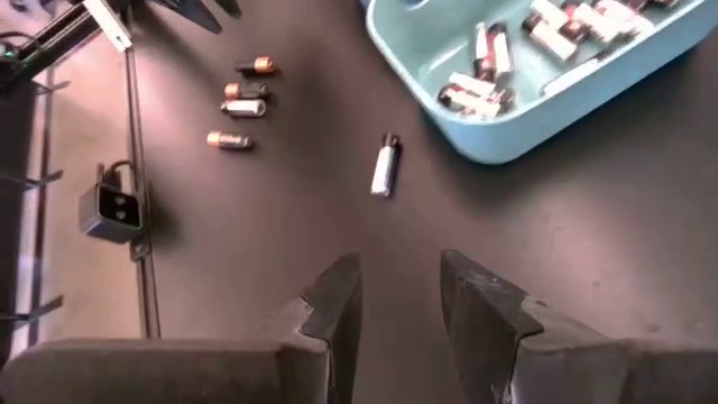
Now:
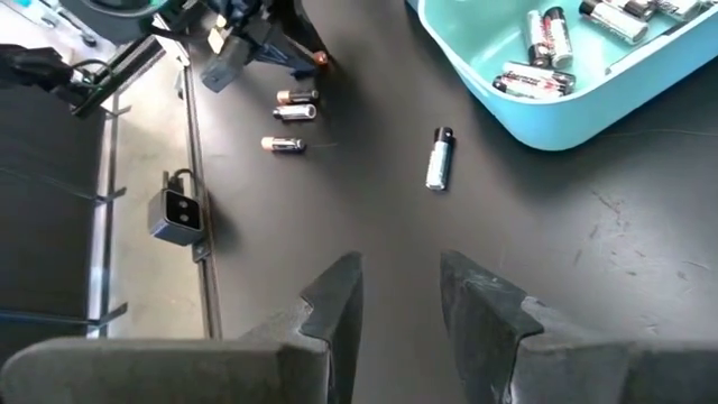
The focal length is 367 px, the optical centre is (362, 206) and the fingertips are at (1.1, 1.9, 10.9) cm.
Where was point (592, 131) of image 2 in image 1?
[530, 147]
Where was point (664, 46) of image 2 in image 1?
[593, 72]
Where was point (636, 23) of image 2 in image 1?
[569, 44]
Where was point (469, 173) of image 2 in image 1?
[415, 182]
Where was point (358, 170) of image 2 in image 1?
[306, 170]
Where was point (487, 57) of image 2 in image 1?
[434, 67]
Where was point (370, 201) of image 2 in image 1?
[317, 203]
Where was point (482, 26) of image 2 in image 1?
[430, 36]
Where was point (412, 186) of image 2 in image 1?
[358, 190]
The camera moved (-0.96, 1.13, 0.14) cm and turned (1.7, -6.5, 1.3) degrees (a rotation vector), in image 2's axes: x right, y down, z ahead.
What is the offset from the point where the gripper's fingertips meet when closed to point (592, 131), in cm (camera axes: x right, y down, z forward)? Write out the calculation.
In image 1: (530, 147)
Lens distortion: small
Corrected for the turn = (530, 147) rotated by (-1.7, 6.5, -1.3) degrees = (581, 150)
Parallax in y = 150 - 131 = 19 px
Pixels from centre = 150 - 206 = -56 px
Depth = (focal length * move down - pixels from centre * move ahead) / parallax = (367 * 1.13 - (-56) * 0.14) / 19 = (414.71 - (-7.84)) / 19 = 422.55 / 19 = 22.2 cm
Right of the camera ≈ 14.1 cm
Down from the camera ≈ -4.6 cm
Offset = (right, down, depth) - fingertips = (14.1, -4.6, 22.2) - (1.1, 1.9, 10.9) = (13.0, -6.5, 11.3) cm
Between the fingers? no
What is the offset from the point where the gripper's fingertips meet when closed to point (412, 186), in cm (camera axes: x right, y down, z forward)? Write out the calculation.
In image 1: (358, 190)
Lens distortion: small
Corrected for the turn = (358, 190) rotated by (-1.7, 6.5, -1.3) degrees = (400, 200)
Parallax in y = 200 - 186 = 14 px
Pixels from centre = 200 - 206 = -6 px
Depth = (focal length * move down - pixels from centre * move ahead) / parallax = (367 * 1.13 - (-6) * 0.14) / 14 = (414.71 - (-0.84)) / 14 = 415.55 / 14 = 29.7 cm
Right of the camera = (x - centre x) * depth / focal length = (412 - 362) * 29.7 / 367 = 4.0 cm
Down from the camera = (y - centre y) * depth / focal length = (186 - 206) * 29.7 / 367 = -1.6 cm
Offset = (right, down, depth) - fingertips = (4.0, -1.6, 29.7) - (1.1, 1.9, 10.9) = (2.9, -3.5, 18.8) cm
Between the fingers? no
